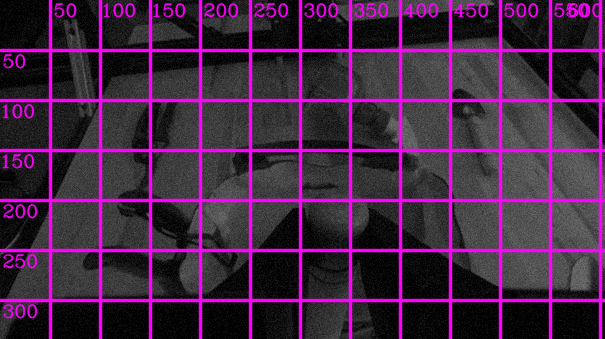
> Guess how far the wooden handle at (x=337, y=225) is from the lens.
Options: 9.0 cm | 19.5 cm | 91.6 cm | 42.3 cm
9.0 cm
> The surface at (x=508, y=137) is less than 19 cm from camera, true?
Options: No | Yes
No
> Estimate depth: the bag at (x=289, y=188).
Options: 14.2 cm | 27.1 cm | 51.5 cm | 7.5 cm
27.1 cm
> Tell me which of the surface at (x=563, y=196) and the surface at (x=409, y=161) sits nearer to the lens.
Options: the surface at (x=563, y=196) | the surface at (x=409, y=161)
the surface at (x=409, y=161)
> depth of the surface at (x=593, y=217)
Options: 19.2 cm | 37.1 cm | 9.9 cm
37.1 cm
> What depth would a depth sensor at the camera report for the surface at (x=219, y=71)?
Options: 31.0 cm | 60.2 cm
60.2 cm
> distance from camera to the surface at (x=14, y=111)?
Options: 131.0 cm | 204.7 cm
204.7 cm
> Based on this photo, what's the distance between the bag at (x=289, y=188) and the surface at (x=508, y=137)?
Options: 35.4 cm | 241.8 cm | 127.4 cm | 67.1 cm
35.4 cm
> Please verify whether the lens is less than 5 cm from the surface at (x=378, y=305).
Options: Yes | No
No
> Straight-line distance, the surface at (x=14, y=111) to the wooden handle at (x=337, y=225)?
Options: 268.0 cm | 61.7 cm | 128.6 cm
268.0 cm
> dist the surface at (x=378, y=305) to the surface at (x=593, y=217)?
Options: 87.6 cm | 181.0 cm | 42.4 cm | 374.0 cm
42.4 cm
